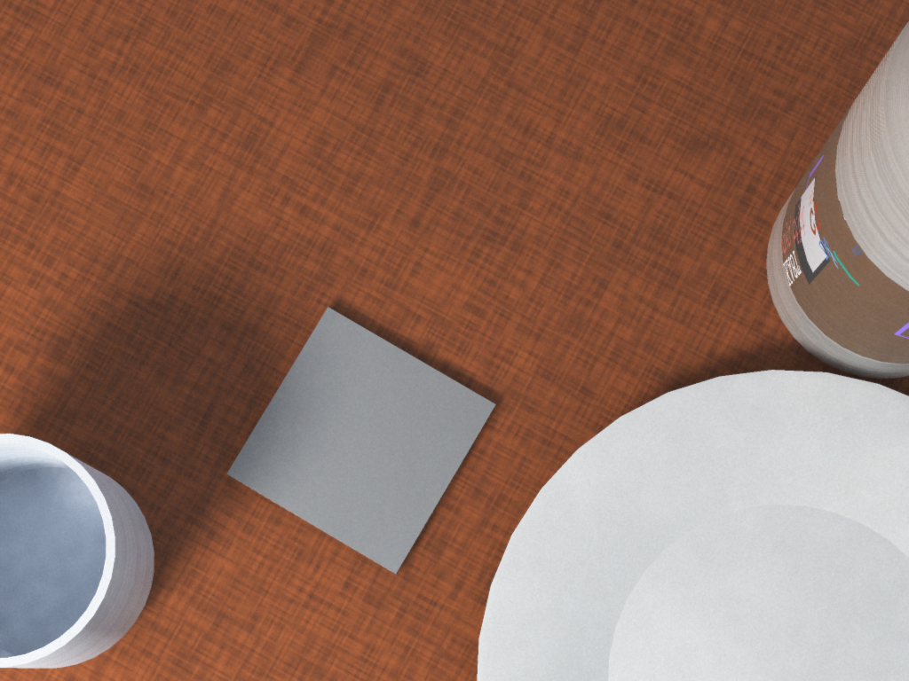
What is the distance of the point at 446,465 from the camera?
0.803 m

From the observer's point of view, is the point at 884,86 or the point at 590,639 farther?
the point at 590,639

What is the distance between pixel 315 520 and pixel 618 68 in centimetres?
21.3

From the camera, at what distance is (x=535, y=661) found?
78.3 cm

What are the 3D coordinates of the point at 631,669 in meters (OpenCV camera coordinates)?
(0.066, 0.123, 0.791)

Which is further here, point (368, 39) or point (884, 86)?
point (368, 39)

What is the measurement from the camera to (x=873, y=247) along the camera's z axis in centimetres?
65.0

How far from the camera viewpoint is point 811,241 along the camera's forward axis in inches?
28.33

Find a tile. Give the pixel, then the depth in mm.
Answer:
[361,440], 804 mm

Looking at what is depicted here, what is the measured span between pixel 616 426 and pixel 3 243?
9.75 inches

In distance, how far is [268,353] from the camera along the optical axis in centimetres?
81.5

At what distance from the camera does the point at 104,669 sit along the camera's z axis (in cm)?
79.6

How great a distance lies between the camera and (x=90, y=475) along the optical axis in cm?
71.7

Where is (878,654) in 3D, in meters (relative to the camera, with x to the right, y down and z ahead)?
(0.159, 0.118, 0.792)

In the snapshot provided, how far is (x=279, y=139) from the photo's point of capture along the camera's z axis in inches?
32.60

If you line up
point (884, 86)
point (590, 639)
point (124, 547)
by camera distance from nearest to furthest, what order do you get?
1. point (884, 86)
2. point (124, 547)
3. point (590, 639)

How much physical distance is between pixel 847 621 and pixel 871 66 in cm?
21.7

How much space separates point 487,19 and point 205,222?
13.7cm
